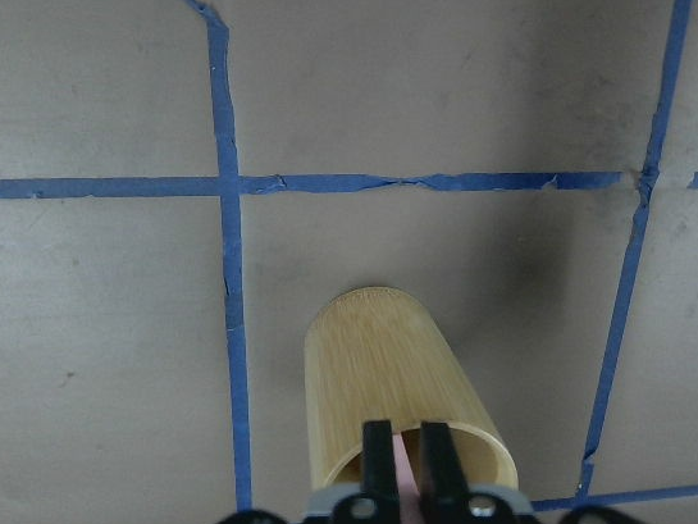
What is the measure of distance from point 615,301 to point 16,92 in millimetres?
350

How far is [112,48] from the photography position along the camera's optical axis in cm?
27.7

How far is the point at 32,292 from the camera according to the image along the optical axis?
319 millimetres

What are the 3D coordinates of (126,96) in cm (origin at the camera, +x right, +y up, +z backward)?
(-10.7, 8.0, -28.6)

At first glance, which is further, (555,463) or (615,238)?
(555,463)

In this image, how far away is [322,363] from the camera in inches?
11.56

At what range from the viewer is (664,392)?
1.308ft

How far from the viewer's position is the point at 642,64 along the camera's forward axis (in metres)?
0.308

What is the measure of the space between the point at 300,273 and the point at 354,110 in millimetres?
95

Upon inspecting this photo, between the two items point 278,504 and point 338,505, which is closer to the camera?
point 338,505

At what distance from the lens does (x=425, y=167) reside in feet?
1.040

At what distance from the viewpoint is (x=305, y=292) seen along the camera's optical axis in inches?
13.30

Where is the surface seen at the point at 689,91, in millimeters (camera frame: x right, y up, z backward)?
(188, 94, -317)

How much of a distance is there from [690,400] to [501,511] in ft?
1.184

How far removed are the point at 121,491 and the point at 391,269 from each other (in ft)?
0.719

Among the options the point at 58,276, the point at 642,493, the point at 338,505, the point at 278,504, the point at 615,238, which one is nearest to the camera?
the point at 338,505

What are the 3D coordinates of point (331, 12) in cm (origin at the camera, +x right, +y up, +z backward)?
(-0.9, 12.0, -28.1)

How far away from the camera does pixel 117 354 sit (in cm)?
33.9

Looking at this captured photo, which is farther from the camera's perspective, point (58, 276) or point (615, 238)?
point (615, 238)

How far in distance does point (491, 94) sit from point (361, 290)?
0.128 meters

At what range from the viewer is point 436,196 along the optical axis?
1.064 feet

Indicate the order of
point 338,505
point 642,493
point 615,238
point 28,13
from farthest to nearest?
point 642,493 → point 615,238 → point 28,13 → point 338,505

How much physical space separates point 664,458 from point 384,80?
33.7 cm
